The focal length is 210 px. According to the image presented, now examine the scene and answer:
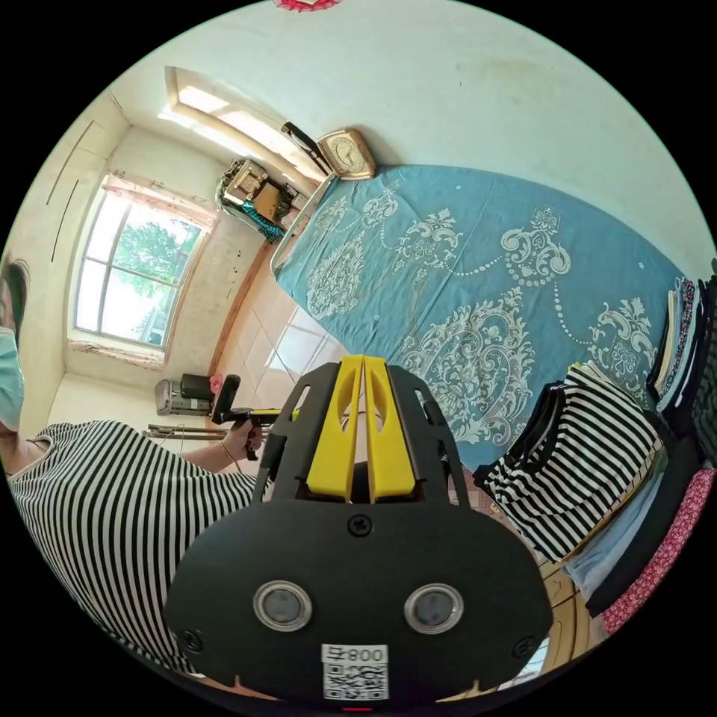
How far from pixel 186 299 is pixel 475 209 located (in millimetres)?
4303

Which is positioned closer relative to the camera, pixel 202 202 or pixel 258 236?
pixel 202 202

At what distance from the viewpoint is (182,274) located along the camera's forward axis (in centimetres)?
278.9

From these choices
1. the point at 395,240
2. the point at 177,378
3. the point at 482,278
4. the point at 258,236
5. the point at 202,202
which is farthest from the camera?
the point at 177,378

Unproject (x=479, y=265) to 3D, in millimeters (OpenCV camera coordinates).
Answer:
(426, -343, 606)

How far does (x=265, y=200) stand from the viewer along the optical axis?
2.203 metres

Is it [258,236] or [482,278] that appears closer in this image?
[482,278]

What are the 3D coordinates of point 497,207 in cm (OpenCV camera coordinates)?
(54.5, -61.1, 56.6)

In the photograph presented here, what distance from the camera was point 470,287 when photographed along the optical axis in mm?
621

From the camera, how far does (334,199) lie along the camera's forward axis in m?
1.240

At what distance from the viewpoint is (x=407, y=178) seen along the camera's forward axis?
33.80 inches

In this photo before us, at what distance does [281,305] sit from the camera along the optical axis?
254.0 cm

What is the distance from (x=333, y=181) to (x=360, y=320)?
4.153ft

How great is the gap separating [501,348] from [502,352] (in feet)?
0.038

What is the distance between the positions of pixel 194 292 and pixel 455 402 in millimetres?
4258

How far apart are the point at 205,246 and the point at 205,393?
2.959 meters

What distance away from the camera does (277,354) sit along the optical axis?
2412 mm

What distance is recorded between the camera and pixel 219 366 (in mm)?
4028

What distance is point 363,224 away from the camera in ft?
3.311

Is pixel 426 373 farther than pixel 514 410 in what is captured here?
Yes

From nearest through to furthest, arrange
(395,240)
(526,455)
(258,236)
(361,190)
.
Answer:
1. (526,455)
2. (395,240)
3. (361,190)
4. (258,236)

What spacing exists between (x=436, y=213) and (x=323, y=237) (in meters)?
0.767

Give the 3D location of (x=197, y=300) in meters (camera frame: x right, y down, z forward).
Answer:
(-2.934, -1.185, 3.103)
